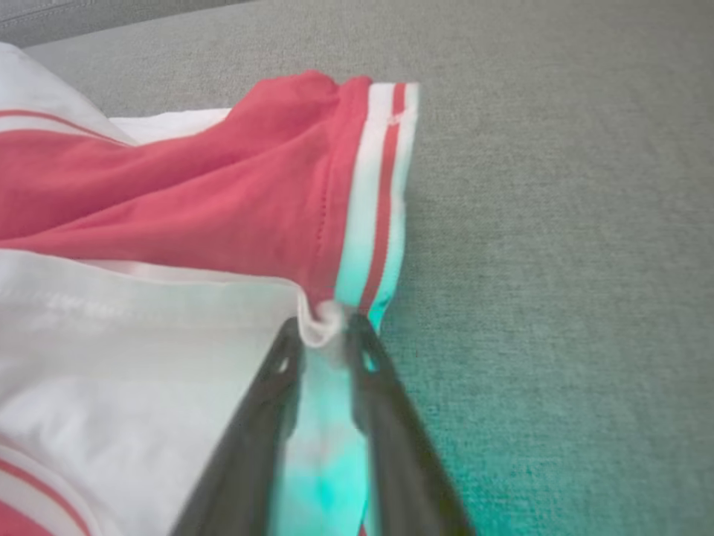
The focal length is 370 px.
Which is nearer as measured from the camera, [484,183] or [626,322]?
[626,322]

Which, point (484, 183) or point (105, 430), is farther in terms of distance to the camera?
point (484, 183)

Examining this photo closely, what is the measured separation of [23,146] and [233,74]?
0.109 meters

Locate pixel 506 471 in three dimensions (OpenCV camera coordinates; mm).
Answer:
(41, 56, 100)

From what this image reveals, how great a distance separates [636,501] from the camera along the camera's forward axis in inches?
3.80

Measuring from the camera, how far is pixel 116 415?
89 mm

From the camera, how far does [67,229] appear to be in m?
0.100

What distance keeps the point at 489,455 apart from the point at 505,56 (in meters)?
0.179

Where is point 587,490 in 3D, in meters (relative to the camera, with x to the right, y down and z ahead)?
(0.062, 0.060, 0.098)

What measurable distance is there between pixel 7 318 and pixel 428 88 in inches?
7.11

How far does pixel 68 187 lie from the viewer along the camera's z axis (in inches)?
4.13

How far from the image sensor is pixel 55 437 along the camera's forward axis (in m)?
0.084

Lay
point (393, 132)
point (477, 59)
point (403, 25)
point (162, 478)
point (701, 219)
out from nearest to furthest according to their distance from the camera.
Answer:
1. point (162, 478)
2. point (393, 132)
3. point (701, 219)
4. point (477, 59)
5. point (403, 25)

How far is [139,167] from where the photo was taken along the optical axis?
107mm

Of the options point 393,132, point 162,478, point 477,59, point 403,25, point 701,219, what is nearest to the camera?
point 162,478

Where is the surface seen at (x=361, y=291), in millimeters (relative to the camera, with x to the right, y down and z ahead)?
(1, 6, 97)

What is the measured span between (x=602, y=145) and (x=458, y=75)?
0.069 meters

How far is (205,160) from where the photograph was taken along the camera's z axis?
109mm

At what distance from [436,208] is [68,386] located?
0.132m

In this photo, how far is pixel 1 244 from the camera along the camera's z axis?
0.312 feet

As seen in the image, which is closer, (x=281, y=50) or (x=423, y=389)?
(x=423, y=389)

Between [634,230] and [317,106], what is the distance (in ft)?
0.380

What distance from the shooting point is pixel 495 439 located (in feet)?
0.340
